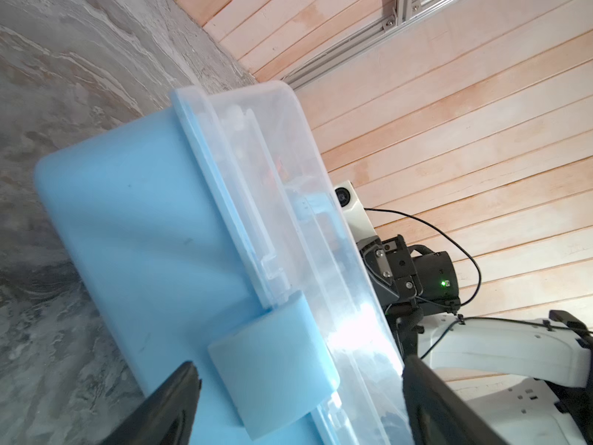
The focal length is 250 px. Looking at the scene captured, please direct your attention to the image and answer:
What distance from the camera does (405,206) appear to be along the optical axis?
0.679 m

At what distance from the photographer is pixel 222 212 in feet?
0.344

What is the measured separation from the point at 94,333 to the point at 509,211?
2.613 ft

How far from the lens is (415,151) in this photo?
66.4 centimetres

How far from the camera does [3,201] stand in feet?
0.499

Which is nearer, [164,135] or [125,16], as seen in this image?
[164,135]

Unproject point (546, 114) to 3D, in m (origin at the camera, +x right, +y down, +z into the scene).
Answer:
(0.577, -0.232, 0.573)

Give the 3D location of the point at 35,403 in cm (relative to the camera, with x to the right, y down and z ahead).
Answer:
(-14.5, 9.4, 13.7)

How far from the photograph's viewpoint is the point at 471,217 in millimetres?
630

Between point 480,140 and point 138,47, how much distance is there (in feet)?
2.346

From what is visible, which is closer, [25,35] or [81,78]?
[25,35]

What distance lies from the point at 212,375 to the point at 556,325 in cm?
42.9

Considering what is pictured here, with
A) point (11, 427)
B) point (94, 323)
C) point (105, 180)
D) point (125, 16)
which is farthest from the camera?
point (125, 16)

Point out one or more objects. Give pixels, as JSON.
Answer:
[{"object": "blue latch", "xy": [271, 358]}]

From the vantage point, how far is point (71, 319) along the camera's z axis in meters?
0.162

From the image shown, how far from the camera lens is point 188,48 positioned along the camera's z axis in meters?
0.393

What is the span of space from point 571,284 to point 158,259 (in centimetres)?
84.9

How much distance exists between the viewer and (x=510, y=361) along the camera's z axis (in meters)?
0.298
